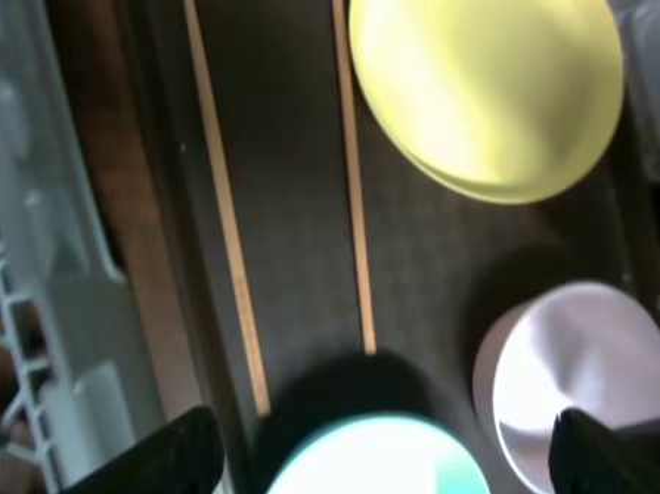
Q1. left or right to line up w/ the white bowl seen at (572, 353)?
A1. Right

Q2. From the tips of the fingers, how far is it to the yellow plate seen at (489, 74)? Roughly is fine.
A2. 27 centimeters

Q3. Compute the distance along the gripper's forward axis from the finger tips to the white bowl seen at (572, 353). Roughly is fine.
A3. 18 centimeters

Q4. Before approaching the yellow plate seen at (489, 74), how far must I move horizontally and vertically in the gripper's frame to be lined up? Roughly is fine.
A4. Right by 7 centimeters, then up by 5 centimeters

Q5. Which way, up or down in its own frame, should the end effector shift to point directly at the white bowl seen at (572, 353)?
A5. Down

